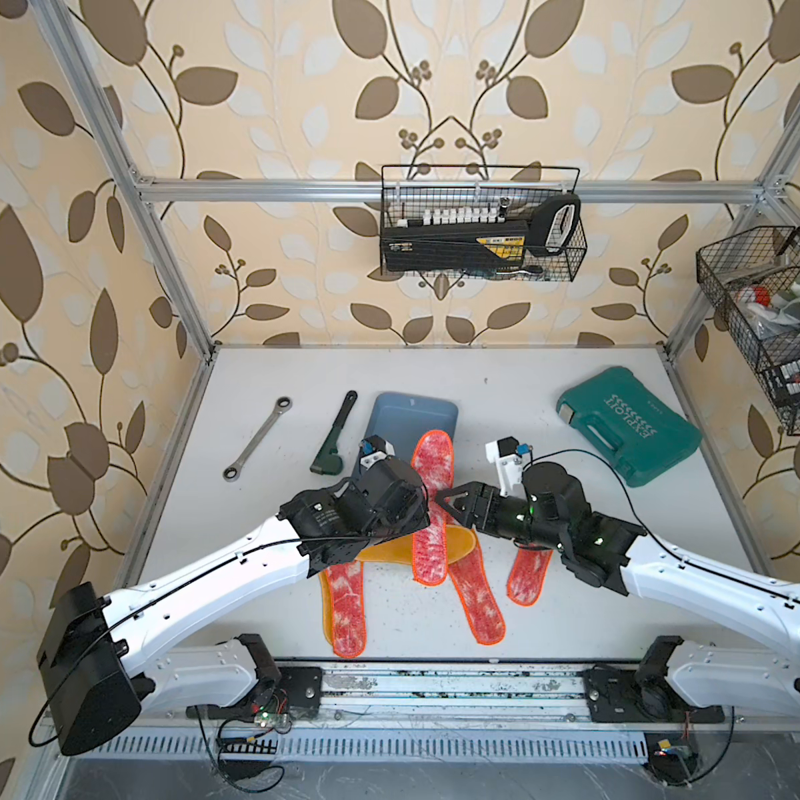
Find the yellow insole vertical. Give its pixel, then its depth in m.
(326, 581), 0.856 m
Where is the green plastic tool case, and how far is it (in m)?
(645, 440), 0.999 m
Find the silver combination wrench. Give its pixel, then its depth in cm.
(232, 474), 100.0 cm
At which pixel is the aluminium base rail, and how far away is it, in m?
(373, 711), 0.743 m
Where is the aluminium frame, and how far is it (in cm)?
(197, 335), 120.6 cm
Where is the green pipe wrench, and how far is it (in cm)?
(329, 461), 101.1 cm
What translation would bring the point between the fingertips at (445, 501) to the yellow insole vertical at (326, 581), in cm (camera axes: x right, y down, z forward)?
-20.2, 15.7, 7.7
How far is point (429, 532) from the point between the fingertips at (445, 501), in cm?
5.5
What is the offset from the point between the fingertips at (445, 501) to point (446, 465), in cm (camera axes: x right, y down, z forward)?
0.2, -5.5, 0.8
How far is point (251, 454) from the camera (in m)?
1.04
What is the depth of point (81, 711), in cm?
39.1
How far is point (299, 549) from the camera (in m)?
0.50
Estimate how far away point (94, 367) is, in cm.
84.9
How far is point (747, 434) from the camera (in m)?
1.01
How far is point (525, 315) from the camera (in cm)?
118.9
